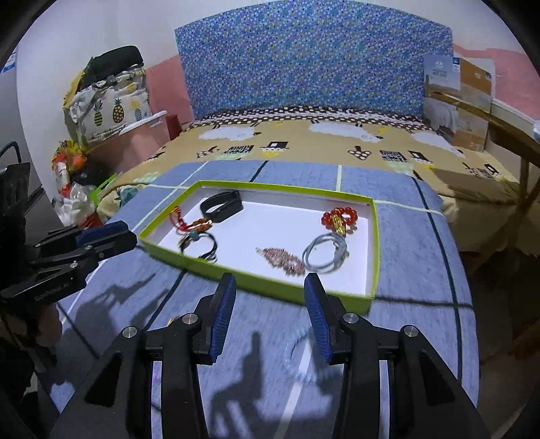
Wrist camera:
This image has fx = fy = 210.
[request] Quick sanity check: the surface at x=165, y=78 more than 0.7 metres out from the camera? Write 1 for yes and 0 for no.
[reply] 1
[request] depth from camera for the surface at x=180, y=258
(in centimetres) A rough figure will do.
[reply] 21 centimetres.
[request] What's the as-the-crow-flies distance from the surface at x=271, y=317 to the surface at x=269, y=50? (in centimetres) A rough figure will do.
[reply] 145 centimetres.
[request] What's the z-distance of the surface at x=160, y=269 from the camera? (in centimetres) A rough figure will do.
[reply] 23 centimetres.
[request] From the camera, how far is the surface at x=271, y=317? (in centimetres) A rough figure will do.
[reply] 18 centimetres.
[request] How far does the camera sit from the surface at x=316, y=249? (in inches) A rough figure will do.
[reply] 9 inches.
